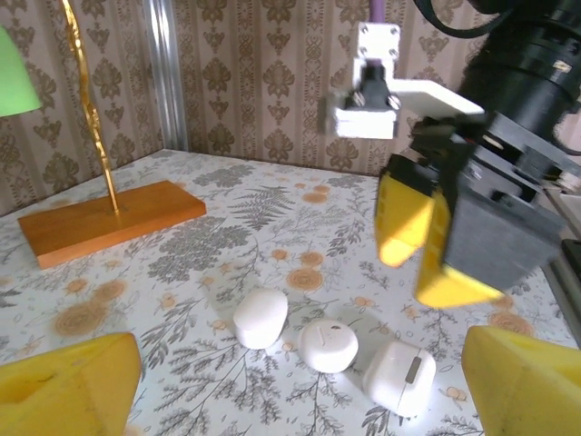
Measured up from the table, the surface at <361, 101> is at 8.2 inches.
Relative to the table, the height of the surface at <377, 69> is 8.8 inches.
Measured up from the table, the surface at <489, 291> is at 5.1 inches.
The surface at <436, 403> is 0.0 inches above the table.
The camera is 9.3 inches above the table.
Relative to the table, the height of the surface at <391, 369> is 0.8 inches.
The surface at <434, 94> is 8.3 inches above the table.
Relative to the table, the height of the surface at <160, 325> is 0.0 inches.
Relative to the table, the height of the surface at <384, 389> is 0.7 inches.
